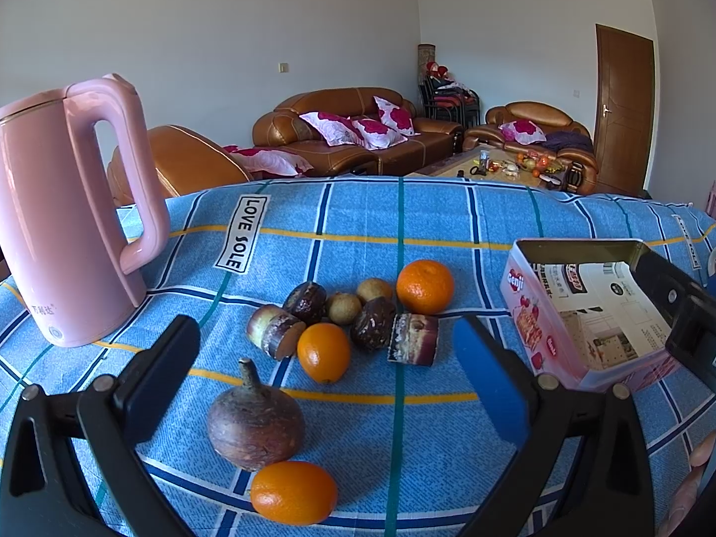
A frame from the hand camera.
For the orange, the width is 1.4 inches.
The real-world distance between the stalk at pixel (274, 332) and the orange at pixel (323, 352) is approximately 1.4 inches.
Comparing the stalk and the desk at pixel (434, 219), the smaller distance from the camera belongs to the stalk.
